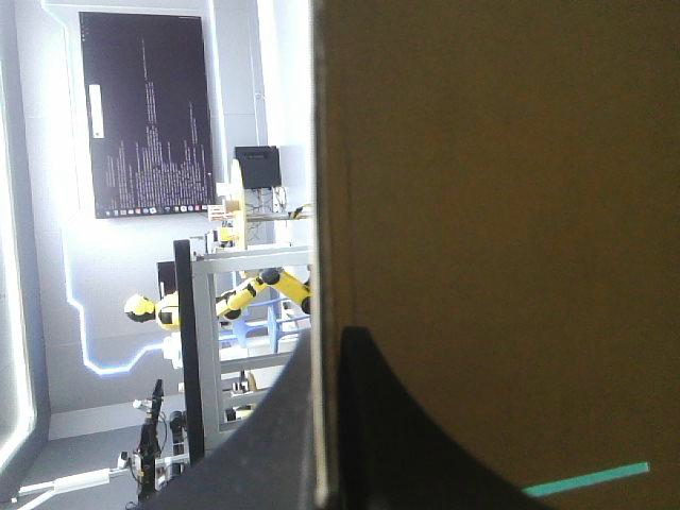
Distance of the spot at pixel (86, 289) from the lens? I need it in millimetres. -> Approx. 4893 mm.
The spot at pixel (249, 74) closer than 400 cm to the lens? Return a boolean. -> False
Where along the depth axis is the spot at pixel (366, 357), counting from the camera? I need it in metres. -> Approx. 0.100 m.
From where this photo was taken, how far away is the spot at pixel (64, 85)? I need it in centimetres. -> Approx. 486.3 cm.
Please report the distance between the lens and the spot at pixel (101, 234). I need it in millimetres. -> Approx. 4918 mm.
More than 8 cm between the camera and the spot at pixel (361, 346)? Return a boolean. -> True
